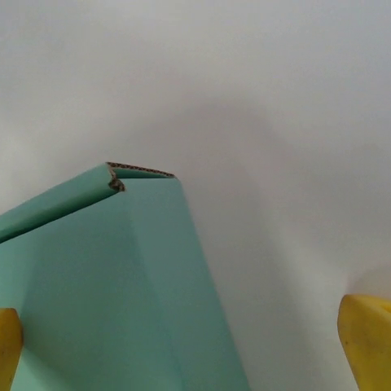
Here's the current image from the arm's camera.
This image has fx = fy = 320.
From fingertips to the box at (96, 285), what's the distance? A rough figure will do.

3 cm.

